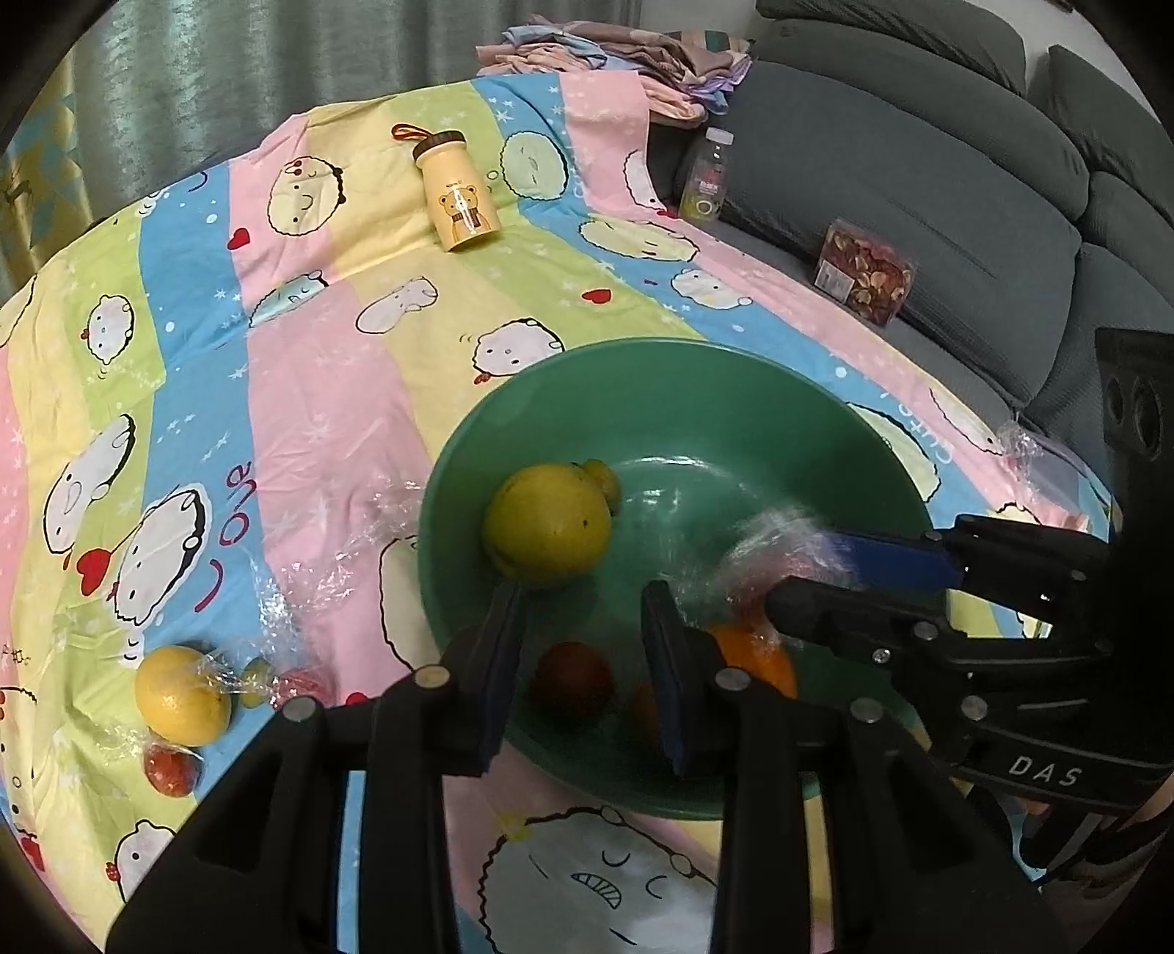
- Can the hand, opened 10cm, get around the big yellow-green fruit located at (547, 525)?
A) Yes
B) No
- A
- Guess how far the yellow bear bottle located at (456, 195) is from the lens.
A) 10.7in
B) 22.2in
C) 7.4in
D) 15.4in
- D
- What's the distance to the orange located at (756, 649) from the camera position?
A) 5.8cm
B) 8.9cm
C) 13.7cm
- C
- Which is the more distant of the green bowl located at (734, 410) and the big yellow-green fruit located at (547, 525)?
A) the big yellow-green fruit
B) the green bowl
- B
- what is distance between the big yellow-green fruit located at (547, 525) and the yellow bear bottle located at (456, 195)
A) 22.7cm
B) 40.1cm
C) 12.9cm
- B
